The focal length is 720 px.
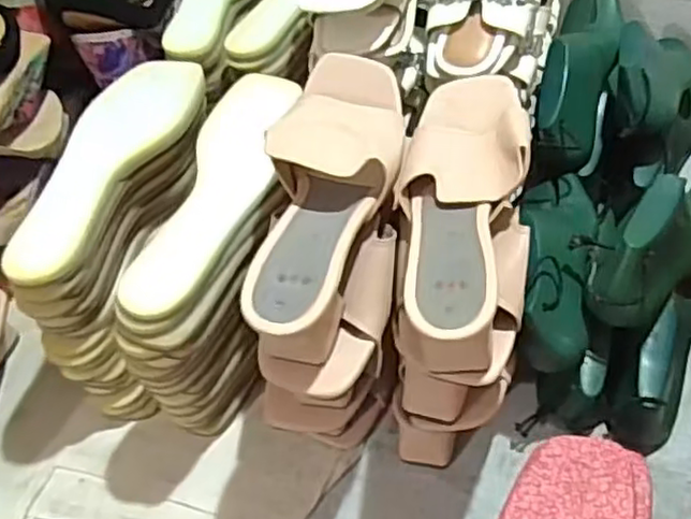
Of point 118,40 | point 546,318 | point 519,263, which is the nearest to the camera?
point 519,263

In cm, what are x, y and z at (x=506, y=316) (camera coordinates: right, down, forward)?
(11.0, 3.9, 48.2)

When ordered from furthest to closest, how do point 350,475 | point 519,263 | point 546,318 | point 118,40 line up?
1. point 118,40
2. point 350,475
3. point 546,318
4. point 519,263

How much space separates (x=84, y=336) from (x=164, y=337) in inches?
4.44

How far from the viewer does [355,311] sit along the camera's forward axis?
0.50 m

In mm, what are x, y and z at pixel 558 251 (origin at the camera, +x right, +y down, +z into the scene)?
(175, -6, 577)

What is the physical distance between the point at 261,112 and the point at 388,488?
1.090 ft

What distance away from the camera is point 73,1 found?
0.74m

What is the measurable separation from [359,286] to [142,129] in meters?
0.23

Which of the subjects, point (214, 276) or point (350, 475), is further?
point (350, 475)

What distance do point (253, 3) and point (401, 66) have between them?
0.18 meters

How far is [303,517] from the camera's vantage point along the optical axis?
23.63 inches

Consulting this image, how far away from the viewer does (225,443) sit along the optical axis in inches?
25.61

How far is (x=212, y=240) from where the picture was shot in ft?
1.73

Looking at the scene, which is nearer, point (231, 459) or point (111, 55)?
point (231, 459)

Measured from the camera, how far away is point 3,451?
68.0 cm

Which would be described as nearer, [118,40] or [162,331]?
[162,331]

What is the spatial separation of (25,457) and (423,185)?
44.7cm

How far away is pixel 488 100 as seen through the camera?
533mm

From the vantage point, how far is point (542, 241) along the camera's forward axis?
0.57 meters

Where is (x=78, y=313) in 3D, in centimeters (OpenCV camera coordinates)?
(-19.9, 3.9, 56.0)

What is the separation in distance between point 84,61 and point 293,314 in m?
0.47

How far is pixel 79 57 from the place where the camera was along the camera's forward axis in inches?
30.54
